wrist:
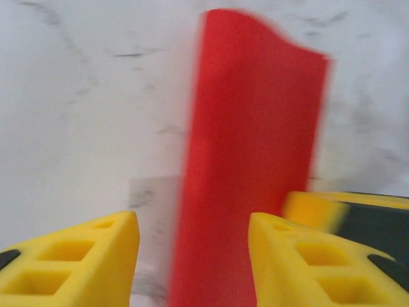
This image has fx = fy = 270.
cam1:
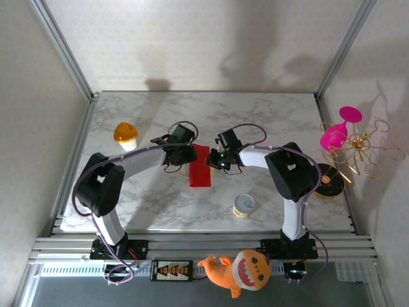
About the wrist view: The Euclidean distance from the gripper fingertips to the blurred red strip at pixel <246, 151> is 6.1 cm.
